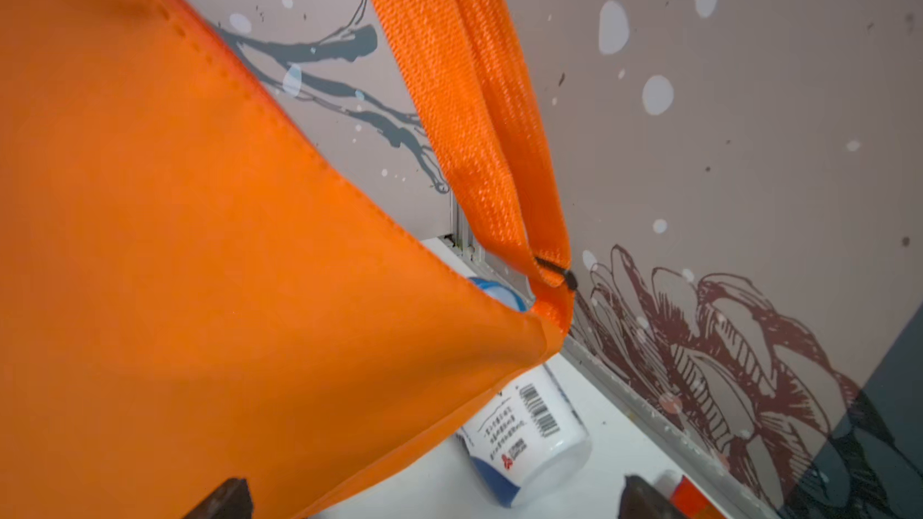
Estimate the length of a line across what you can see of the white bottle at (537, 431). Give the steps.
Physical span ≈ 6.3 cm
Edge pixels: (478, 470), (573, 409)
Span in the image = √((573 − 478)² + (470 − 409)²) = 113 px
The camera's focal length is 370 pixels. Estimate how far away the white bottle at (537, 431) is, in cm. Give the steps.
Distance from the camera = focal length × physical span / span in the image = 370 × 6.3 / 113 = 20.6 cm
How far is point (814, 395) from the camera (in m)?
0.214
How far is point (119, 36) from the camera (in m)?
0.090
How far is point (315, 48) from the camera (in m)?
0.412
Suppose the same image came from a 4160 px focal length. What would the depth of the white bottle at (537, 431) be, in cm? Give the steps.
Distance from the camera = focal length × physical span / span in the image = 4160 × 6.3 / 113 = 231.9 cm
